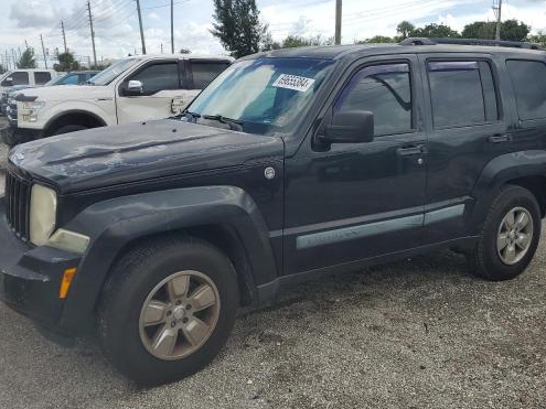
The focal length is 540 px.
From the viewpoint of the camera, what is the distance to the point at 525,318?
3.79 meters

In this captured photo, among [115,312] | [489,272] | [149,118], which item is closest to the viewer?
[115,312]

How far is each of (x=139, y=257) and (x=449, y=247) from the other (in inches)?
96.1

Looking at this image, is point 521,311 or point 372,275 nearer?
point 521,311

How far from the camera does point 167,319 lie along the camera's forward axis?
9.51 feet

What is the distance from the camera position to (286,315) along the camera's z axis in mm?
3855

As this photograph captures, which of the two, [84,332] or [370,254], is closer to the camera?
[84,332]

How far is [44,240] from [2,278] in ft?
0.93

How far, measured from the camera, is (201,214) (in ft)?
9.37

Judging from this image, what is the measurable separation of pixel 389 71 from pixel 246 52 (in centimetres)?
2766

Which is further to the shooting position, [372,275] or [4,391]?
[372,275]

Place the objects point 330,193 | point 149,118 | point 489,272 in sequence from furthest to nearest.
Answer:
point 149,118 > point 489,272 > point 330,193

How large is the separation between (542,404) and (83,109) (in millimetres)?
7451

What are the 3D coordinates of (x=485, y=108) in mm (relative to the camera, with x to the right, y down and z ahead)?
(1641, -740, 4117)

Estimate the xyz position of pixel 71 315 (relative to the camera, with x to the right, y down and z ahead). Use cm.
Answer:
(-98, 54, 268)

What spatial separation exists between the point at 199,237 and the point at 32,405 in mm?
1201

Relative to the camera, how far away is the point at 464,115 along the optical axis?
4.00 meters

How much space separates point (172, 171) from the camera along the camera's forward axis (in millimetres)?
2866

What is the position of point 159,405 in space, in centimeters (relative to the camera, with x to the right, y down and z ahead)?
(-58, 103, 283)

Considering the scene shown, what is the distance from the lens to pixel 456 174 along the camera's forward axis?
12.9 feet

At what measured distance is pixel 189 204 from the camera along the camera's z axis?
2.83 m

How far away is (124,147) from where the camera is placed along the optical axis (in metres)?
3.13

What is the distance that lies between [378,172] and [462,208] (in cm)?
91
